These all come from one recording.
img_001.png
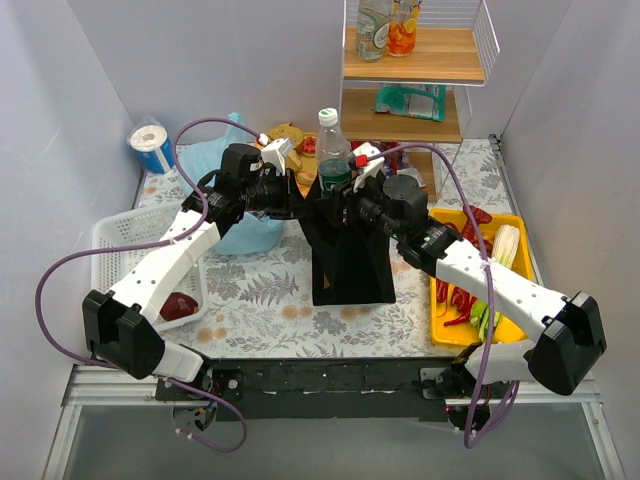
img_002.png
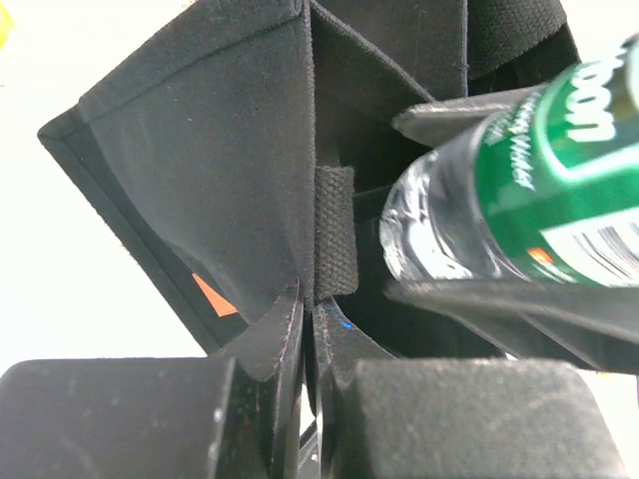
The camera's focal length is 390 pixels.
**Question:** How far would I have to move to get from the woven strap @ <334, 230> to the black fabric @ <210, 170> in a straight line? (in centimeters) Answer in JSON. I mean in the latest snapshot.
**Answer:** {"estimate_cm": 5.9}

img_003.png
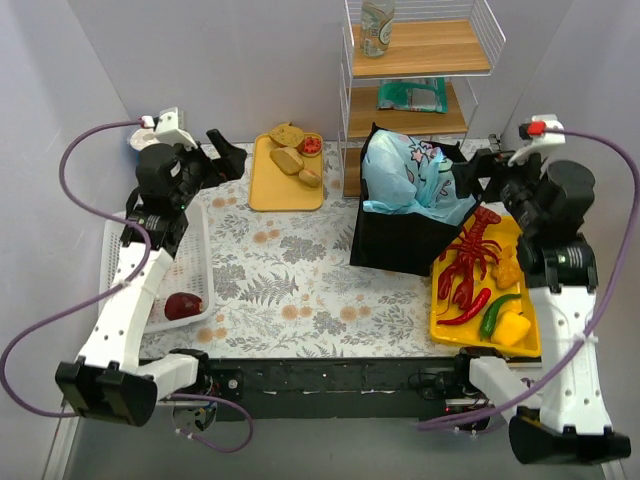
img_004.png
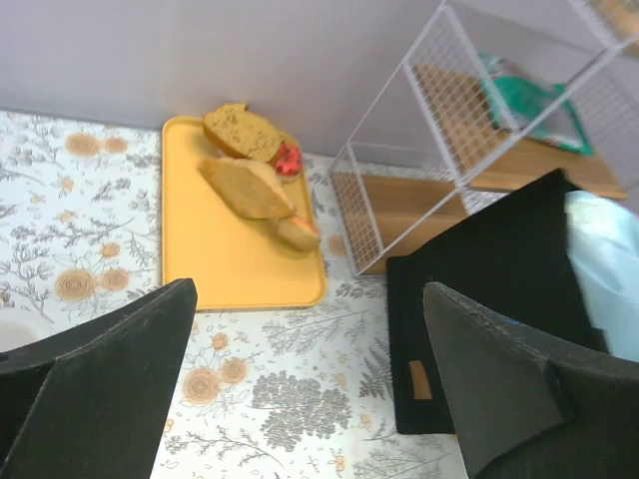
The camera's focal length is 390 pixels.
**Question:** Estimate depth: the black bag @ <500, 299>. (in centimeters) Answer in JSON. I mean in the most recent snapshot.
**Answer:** {"estimate_cm": 42.9}

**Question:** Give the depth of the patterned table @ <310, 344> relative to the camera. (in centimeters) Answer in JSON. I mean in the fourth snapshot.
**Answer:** {"estimate_cm": 51.9}

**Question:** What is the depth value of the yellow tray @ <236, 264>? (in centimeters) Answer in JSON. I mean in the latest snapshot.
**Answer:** {"estimate_cm": 52.7}

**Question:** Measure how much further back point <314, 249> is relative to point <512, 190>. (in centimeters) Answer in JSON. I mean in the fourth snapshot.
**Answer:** {"estimate_cm": 13.1}

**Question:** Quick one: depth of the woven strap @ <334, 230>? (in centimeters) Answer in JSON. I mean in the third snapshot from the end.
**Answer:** {"estimate_cm": 11.9}

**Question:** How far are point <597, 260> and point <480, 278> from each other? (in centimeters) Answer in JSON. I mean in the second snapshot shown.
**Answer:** {"estimate_cm": 3.1}

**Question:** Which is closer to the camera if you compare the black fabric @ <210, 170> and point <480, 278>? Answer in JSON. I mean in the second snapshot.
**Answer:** {"estimate": "point <480, 278>"}

